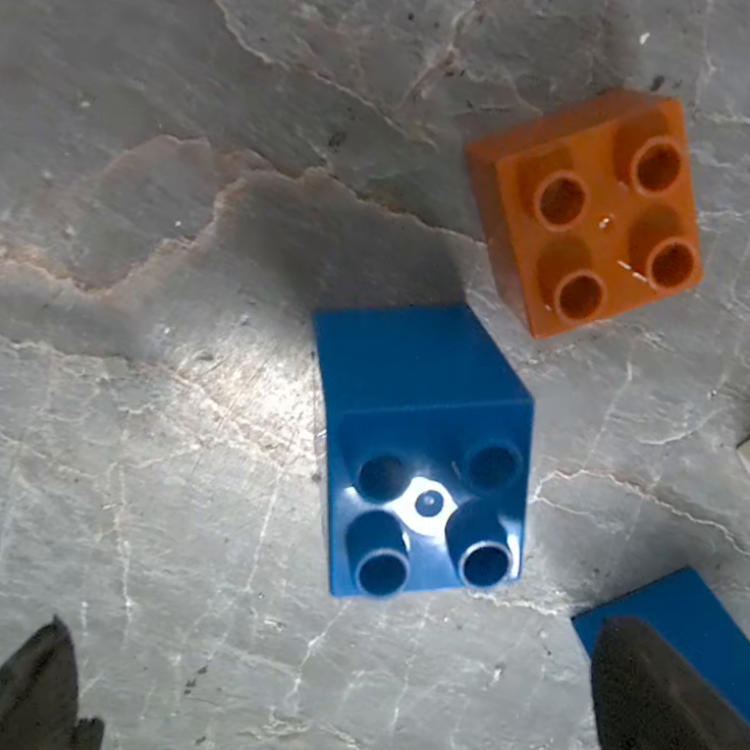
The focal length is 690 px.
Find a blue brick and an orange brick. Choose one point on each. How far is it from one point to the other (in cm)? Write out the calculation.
Blue brick: pixel (424, 450), depth ≈ 10.2 cm
Orange brick: pixel (583, 212), depth ≈ 10.9 cm
Gap in the image plane ≈ 4.2 cm
Depth gap = 10.9 - 10.2 = 0.7 cm
Straight-line distance = sqrt(gap in the image plane^2 + depth gap^2) = sqrt(4.2^2 + 0.7^2) = 4.3 cm
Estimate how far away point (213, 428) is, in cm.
14.1
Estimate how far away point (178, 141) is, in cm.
12.3
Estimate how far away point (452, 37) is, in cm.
12.2
